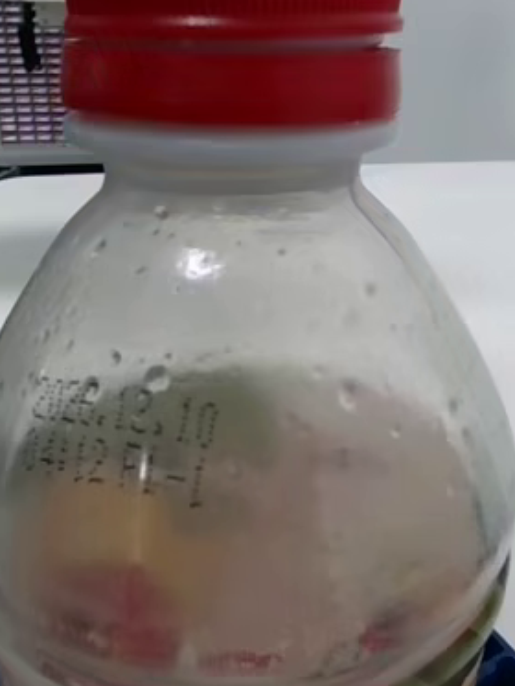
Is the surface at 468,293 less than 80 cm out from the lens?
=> yes
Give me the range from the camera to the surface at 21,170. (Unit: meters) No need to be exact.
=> 3.22
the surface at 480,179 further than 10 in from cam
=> yes
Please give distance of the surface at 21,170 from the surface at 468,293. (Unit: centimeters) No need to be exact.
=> 306
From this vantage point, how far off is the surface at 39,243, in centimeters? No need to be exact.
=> 54
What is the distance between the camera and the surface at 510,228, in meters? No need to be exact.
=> 0.62
